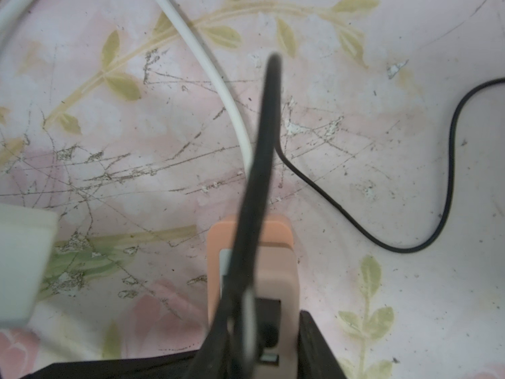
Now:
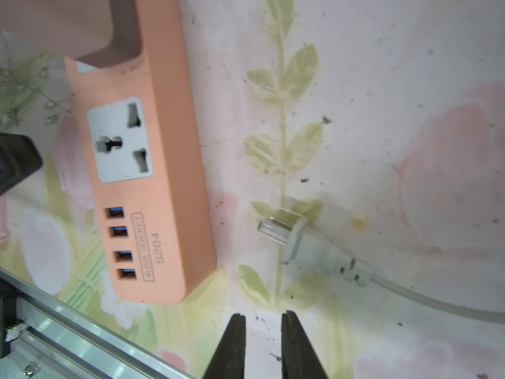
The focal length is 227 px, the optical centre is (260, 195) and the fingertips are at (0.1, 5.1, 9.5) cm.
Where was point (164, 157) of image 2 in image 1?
out of view
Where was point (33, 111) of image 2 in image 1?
[106, 280]
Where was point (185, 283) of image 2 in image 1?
out of view
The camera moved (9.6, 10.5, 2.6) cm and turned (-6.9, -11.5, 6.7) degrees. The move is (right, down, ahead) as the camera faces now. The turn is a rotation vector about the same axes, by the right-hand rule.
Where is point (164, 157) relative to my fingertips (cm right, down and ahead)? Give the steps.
In image 1: out of view, so can't triangulate
Depth by eye ~ 10.4 cm
Right of the camera = (x - centre x) * depth / focal length = (164 - 260) * 10.4 / 227 = -4.4 cm
Down from the camera = (y - centre y) * depth / focal length = (157 - 195) * 10.4 / 227 = -1.7 cm
Offset = (right, down, depth) - fingertips = (-4.4, -1.7, 10.4) - (0.1, 5.1, 9.5) = (-4.5, -6.8, 0.9) cm
Would closing now pinch that exact spot? no
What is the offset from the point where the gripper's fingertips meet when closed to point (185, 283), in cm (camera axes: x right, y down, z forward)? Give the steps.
In image 1: out of view, so can't triangulate
Depth by eye ~ 11.2 cm
Right of the camera ~ -3.7 cm
Down from the camera ~ 4.0 cm
Offset = (right, down, depth) - fingertips = (-3.7, 4.0, 11.2) - (0.1, 5.1, 9.5) = (-3.8, -1.1, 1.7) cm
Would closing now pinch that exact spot? no
